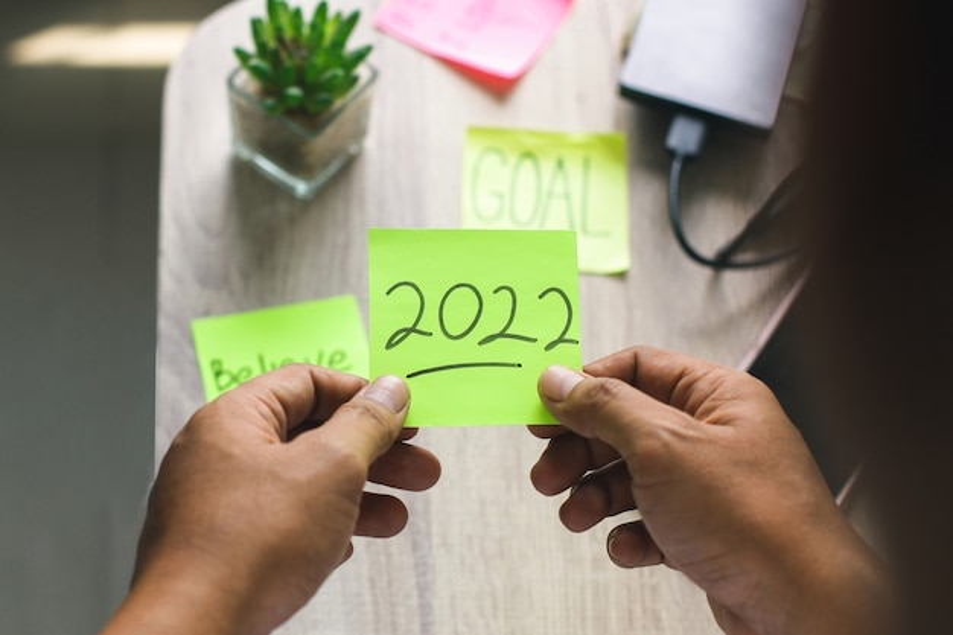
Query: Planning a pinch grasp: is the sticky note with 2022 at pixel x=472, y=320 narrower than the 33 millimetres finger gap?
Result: no
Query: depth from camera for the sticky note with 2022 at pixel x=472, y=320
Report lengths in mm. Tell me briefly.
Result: Roughly 515 millimetres from the viewpoint.
